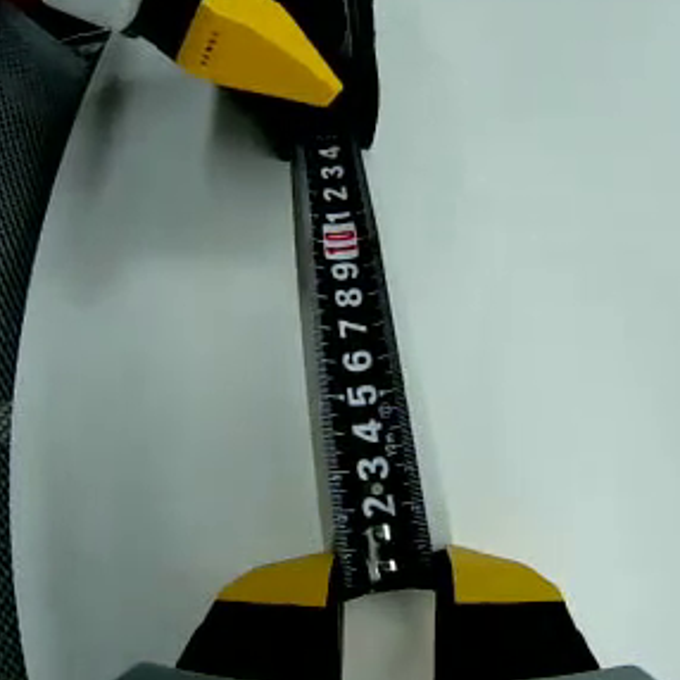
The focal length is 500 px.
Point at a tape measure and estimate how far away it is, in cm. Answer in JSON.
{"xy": [381, 548], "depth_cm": 10.6}
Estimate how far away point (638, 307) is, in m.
0.157
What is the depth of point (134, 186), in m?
0.186
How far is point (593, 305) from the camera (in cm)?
15.8
